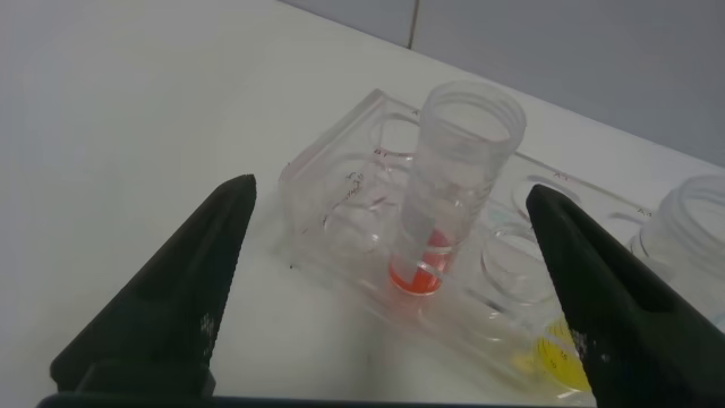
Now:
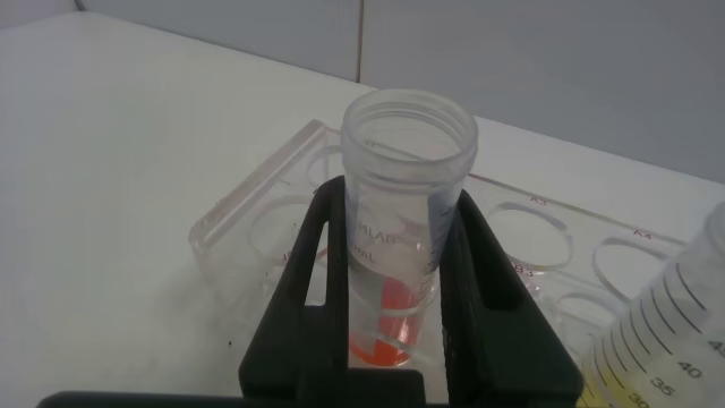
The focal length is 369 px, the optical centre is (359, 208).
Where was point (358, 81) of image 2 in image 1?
[410, 47]
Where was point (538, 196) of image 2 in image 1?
[562, 176]
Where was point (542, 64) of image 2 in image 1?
[585, 48]
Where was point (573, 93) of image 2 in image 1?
[612, 80]
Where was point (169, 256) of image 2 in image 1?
hidden
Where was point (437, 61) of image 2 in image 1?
[484, 37]
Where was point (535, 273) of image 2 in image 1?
hidden
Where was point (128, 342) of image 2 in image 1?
hidden
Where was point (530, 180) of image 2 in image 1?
[557, 160]
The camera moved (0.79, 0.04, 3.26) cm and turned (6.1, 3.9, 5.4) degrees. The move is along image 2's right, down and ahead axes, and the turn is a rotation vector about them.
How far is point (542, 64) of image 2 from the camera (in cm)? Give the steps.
Match in image 1: (585, 48)
Lens distortion: small
Corrected for the turn = (585, 48) rotated by (-6.1, -3.9, -5.4) degrees = (531, 80)
Shift in y = 80 − 64 = 16 px
Pixels from centre = 80 − 208 = -128 px
Depth = (focal length × move down − pixels from centre × move ahead) / shift = (369 × 0.04 − (-128) × 3.26) / 16 = (14.76 − (-417.28)) / 16 = 432.04 / 16 = 27.0 cm
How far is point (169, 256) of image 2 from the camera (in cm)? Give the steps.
Match in image 1: hidden, so can't triangulate
Estimated depth ≈ 20.0 cm
